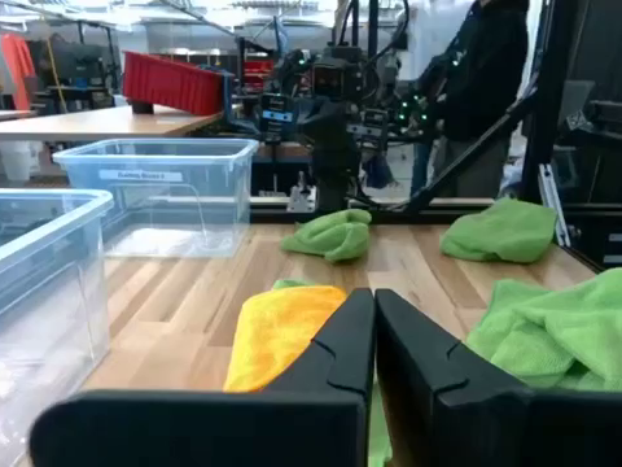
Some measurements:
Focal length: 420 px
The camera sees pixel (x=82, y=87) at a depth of 4788 millimeters.
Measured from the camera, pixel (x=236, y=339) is 346 millimeters away.
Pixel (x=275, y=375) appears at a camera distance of 294 millimeters.
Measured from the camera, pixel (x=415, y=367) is 67 millimeters away.
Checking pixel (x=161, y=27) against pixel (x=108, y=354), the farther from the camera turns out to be pixel (x=161, y=27).
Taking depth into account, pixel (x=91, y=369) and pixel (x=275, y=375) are 193 millimeters apart.
